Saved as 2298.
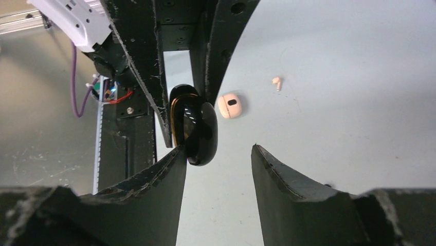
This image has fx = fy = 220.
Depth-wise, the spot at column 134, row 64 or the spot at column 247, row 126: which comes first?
spot at column 134, row 64
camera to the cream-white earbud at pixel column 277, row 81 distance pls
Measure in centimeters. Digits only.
48.2
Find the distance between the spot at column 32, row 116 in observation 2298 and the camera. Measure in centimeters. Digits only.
52.2
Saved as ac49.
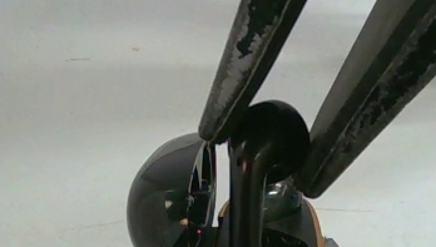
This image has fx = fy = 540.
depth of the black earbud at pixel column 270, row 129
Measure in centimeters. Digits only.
9.5
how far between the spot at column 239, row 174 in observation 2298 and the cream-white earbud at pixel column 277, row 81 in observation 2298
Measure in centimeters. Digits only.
21.5
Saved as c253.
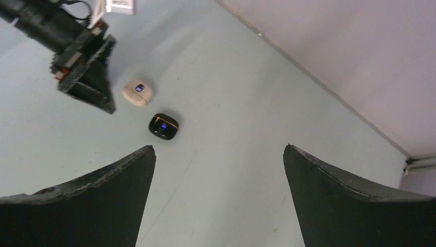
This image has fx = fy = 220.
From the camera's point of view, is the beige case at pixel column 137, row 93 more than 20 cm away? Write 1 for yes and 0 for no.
1
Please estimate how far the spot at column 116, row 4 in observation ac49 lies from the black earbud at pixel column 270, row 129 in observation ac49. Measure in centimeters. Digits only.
57.3
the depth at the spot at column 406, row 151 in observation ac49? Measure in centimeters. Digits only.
45.1
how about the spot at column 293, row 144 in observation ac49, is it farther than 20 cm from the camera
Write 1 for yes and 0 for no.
0
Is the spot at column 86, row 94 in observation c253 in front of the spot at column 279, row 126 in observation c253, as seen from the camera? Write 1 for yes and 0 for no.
1
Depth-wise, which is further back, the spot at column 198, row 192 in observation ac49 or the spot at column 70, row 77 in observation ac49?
spot at column 70, row 77 in observation ac49
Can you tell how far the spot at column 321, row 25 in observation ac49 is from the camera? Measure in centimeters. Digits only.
56.9
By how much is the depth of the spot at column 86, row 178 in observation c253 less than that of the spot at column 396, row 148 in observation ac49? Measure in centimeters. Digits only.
36.5
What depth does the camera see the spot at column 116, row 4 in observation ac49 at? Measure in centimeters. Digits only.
63.9
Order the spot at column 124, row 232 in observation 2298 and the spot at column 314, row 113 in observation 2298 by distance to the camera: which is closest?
spot at column 124, row 232 in observation 2298
